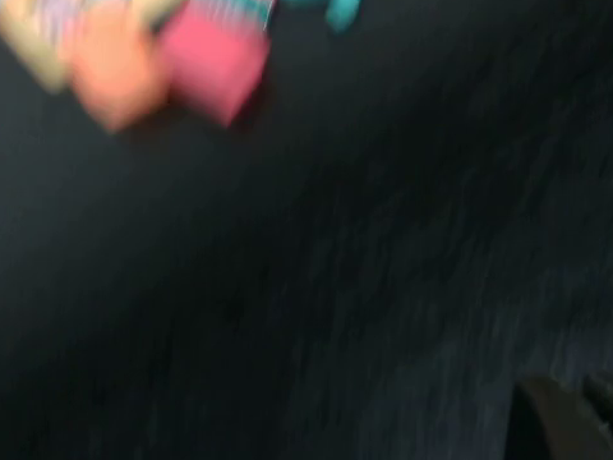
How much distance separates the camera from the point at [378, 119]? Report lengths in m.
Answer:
Approx. 0.362 metres
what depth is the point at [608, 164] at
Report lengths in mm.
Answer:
Approx. 351 millimetres
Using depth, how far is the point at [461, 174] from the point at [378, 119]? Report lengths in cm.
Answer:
Approx. 4.6 centimetres
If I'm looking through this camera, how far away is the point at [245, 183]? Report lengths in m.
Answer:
Approx. 0.361 metres
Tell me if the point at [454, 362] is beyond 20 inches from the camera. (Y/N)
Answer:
N
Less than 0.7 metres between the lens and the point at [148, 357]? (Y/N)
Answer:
Y
